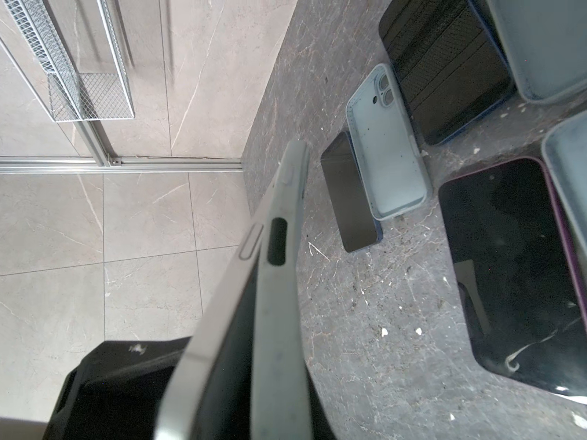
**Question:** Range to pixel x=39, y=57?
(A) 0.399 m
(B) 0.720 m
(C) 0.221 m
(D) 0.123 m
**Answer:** A

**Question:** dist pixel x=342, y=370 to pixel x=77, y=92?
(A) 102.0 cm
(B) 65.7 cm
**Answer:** B

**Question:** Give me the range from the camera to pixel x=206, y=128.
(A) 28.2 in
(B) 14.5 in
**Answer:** A

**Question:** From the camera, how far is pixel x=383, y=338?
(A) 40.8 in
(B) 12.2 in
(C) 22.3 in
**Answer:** B

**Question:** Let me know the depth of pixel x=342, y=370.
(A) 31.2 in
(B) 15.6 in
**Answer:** B

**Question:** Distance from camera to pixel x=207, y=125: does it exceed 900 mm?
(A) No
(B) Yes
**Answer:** A

